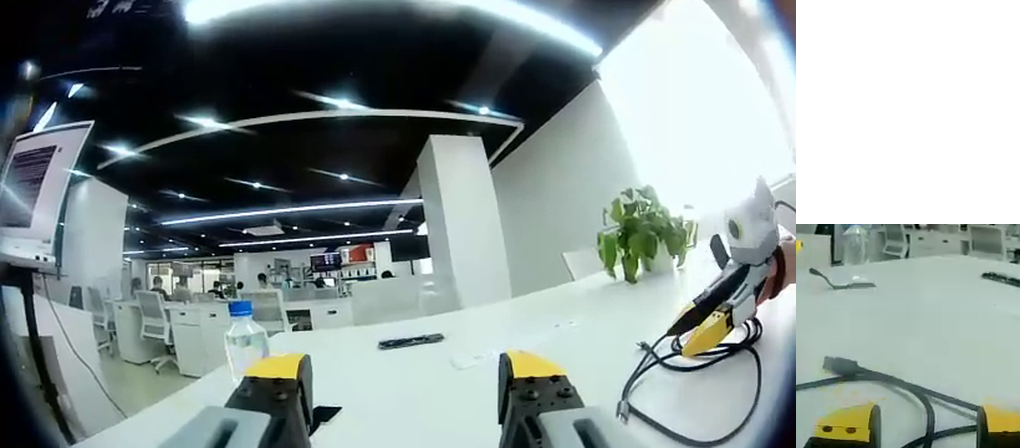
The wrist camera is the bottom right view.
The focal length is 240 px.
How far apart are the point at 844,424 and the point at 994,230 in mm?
2438

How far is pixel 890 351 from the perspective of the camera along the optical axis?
0.25m

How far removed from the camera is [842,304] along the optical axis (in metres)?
0.38

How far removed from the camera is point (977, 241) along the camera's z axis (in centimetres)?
231.1

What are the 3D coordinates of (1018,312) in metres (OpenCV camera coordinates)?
(0.179, -0.034, 0.365)

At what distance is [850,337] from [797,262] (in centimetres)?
190.9

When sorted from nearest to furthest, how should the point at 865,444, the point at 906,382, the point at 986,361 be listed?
the point at 865,444, the point at 906,382, the point at 986,361

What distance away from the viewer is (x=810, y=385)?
190mm

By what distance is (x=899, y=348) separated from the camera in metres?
0.26

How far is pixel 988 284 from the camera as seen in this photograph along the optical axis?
1.741 ft

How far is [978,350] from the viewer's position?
25.6 cm

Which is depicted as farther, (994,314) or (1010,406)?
(994,314)

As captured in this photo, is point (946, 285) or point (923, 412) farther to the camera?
point (946, 285)

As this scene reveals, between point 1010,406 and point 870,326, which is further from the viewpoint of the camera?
point 870,326

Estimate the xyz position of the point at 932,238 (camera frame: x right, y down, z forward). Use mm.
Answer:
(290, -1189, 2771)

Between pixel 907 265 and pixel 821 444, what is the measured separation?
2.188 ft

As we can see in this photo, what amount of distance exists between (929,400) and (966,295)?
0.991 ft

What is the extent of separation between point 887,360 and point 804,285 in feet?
1.09

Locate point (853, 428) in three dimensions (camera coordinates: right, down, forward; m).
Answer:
(-0.024, 0.040, 0.097)

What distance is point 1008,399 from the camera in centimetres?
18.1

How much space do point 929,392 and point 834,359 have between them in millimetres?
93

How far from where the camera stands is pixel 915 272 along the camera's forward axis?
2.048 feet

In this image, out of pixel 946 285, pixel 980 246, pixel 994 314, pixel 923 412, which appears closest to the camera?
pixel 923 412
